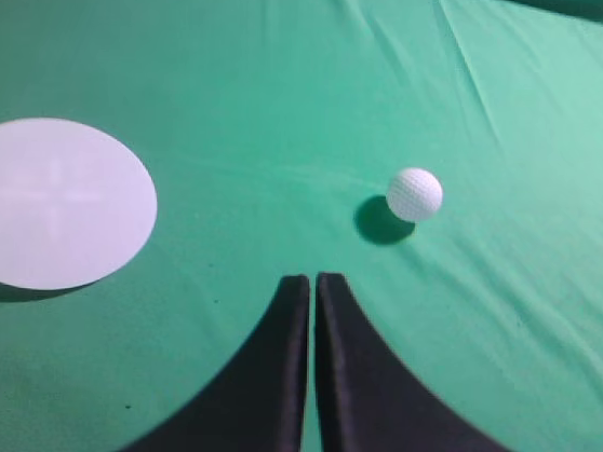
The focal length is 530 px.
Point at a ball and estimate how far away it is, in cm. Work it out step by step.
Location: (416, 193)
Edges: (396, 176), (434, 214)
Apparent size = √((434 - 396)² + (214 - 176)²) = 54 px
True size ≈ 3.9 cm
Depth = focal length × true size / apparent size = 530 × 3.9 / 54 = 38.3 cm
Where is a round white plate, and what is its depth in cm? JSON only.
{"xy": [61, 204], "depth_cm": 32.0}
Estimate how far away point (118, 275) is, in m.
0.310
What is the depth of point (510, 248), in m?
0.418
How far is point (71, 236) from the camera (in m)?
0.310
